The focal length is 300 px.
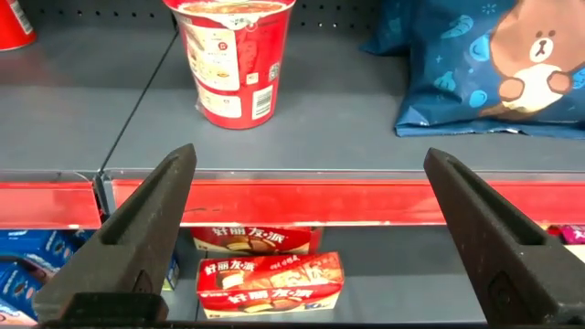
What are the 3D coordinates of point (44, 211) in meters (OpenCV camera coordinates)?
(-0.194, 0.035, 0.228)

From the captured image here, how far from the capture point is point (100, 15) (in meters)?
0.412

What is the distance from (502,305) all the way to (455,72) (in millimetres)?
209

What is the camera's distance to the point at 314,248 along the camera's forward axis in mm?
542

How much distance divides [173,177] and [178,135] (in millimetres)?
171

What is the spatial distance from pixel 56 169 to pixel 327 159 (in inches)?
8.37

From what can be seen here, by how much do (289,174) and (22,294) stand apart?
0.482 m

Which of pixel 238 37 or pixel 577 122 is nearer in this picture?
pixel 238 37

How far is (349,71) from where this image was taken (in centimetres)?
34.1

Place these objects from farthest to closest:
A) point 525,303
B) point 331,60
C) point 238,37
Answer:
point 331,60
point 238,37
point 525,303

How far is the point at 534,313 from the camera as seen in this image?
0.219 feet

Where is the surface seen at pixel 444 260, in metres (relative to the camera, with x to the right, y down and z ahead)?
(0.296, 0.184, 0.578)

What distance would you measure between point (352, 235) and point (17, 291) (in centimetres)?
54.8

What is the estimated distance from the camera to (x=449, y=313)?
0.518 meters

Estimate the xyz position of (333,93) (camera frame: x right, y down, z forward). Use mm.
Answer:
(42, -75, 308)

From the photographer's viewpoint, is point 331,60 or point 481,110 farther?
point 331,60

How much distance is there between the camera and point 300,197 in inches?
8.96

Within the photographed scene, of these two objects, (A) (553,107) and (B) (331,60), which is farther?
(B) (331,60)

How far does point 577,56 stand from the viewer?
22.5cm

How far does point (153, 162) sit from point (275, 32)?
13.7 centimetres

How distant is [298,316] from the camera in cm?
50.1

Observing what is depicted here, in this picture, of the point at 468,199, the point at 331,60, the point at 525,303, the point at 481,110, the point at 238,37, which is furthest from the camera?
the point at 331,60

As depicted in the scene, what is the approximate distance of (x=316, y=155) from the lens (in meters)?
0.241
